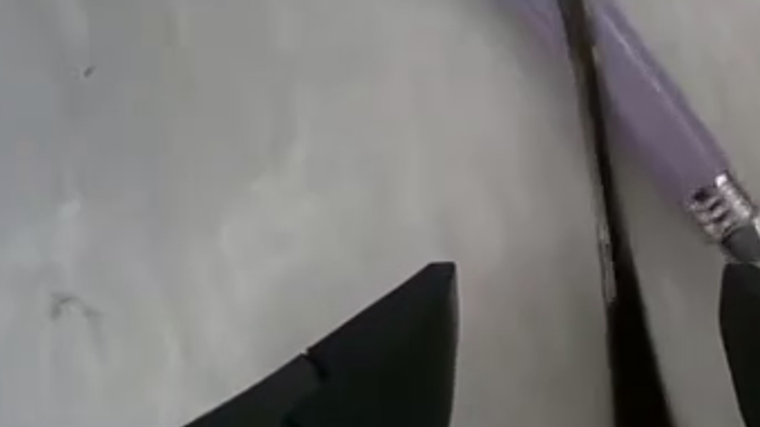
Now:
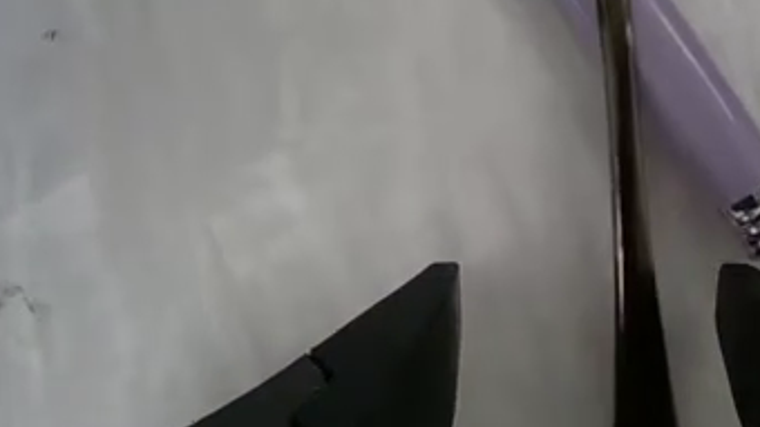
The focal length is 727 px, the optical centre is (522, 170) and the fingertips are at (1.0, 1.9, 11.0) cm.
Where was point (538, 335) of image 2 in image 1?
[533, 321]
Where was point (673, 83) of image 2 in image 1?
[633, 94]
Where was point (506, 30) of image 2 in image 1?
[486, 54]
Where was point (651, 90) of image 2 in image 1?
[616, 102]
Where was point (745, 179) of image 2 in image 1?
[699, 175]
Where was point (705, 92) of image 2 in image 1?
[660, 100]
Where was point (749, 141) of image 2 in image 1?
[700, 141]
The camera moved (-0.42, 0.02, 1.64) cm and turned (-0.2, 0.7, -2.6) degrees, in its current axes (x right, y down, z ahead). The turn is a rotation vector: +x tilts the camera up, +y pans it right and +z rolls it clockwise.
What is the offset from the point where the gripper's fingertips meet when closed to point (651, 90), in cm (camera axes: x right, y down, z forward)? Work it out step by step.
Match in image 1: (616, 102)
Lens distortion: small
With the camera's turn undone = (616, 102) rotated by (0.2, -0.7, 2.6) degrees = (610, 104)
Shift in x = 610 - 651 = -41 px
Pixels from centre = 610 - 522 = 88 px
Depth = (focal length * move right - pixels from centre * move ahead) / shift = (727 * (-0.42) - 88 * 1.64) / (-41) = (-305.34 - 144.32) / (-41) = -449.66 / (-41) = 11.0 cm
Right of the camera = (x - centre x) * depth / focal length = (651 - 522) * 11.0 / 727 = 2.0 cm
Down from the camera = (y - centre y) * depth / focal length = (90 - 170) * 11.0 / 727 = -1.2 cm
From the fingertips = (right, down, depth) - fingertips = (2.0, -1.2, 11.0) - (1.0, 1.9, 11.0) = (1.0, -3.1, 0.0) cm
Between the fingers? no
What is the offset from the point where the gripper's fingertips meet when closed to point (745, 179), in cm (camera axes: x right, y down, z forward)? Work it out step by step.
Match in image 1: (699, 175)
Lens distortion: small
With the camera's turn undone = (699, 175) rotated by (0.2, -0.7, 2.6) degrees = (689, 180)
Shift in x = 689 - 745 = -56 px
Pixels from centre = 689 - 522 = 167 px
Depth = (focal length * move right - pixels from centre * move ahead) / shift = (727 * (-0.42) - 167 * 1.64) / (-56) = (-305.34 - 273.88) / (-56) = -579.22 / (-56) = 10.3 cm
Right of the camera = (x - centre x) * depth / focal length = (745 - 522) * 10.3 / 727 = 3.2 cm
Down from the camera = (y - centre y) * depth / focal length = (179 - 170) * 10.3 / 727 = 0.1 cm
From the fingertips = (right, down, depth) - fingertips = (3.2, 0.1, 10.3) - (1.0, 1.9, 11.0) = (2.2, -1.8, -0.7) cm
Between the fingers? no
